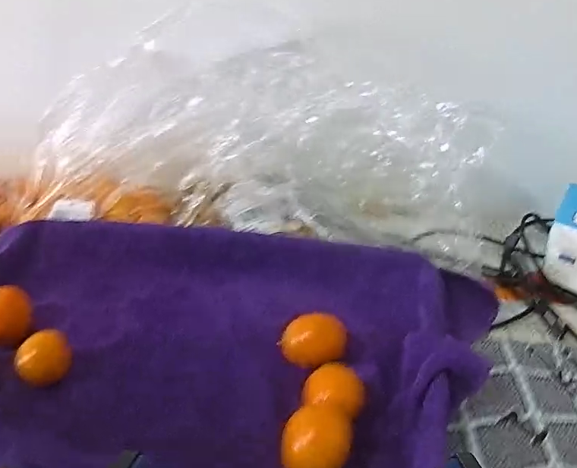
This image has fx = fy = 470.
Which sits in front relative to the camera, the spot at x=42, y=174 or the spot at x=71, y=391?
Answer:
The spot at x=71, y=391 is nearer the lens.
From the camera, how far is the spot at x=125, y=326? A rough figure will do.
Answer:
Around 30 cm.
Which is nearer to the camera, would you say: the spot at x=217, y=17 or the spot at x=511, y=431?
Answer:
The spot at x=511, y=431 sits closer.
